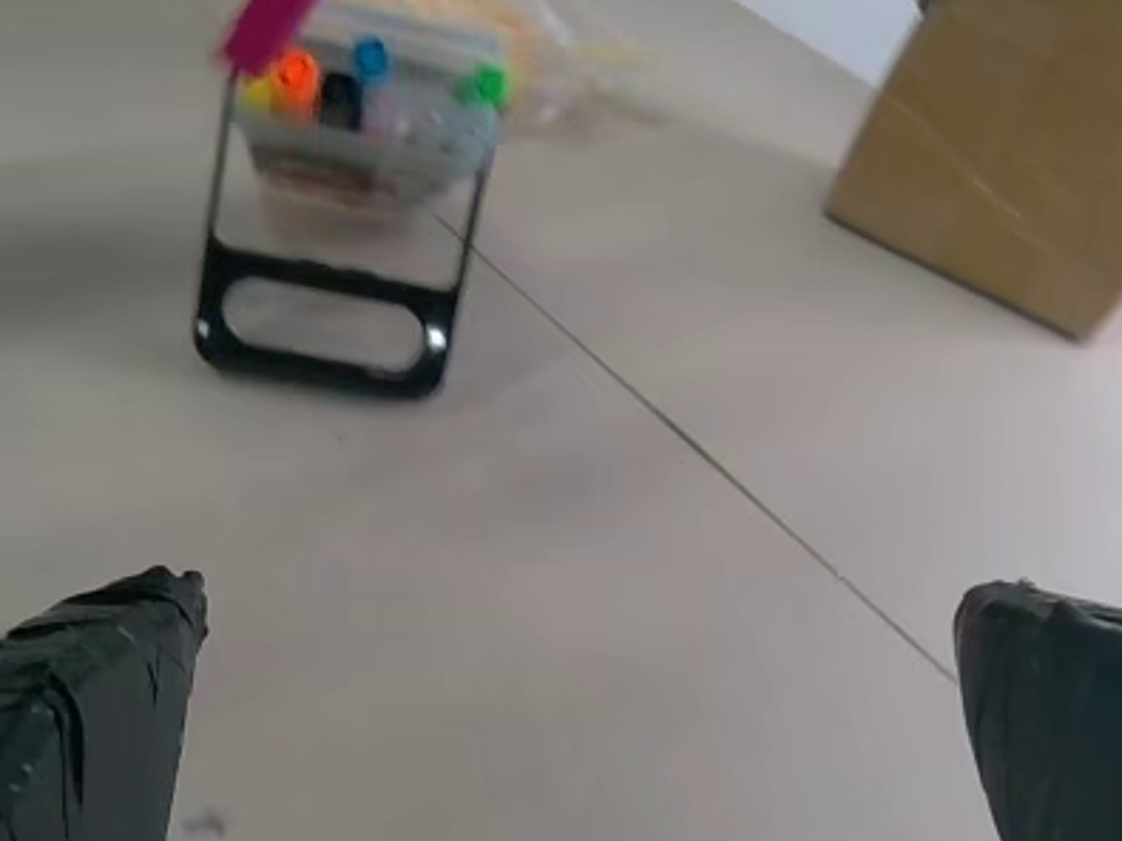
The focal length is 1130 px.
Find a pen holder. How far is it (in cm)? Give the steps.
Position in the image: (370, 120)
Edges: (314, 382), (378, 13)
Size in the image = √((378 − 314)² + (382 − 13)²) = 375 px
Real size ≈ 10.4 cm
Distance from the camera = focal length × real size ÷ size in the image = 1130 × 10.4 ÷ 375 = 31.3 cm
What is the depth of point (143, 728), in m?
0.085
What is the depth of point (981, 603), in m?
0.099
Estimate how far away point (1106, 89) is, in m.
0.433
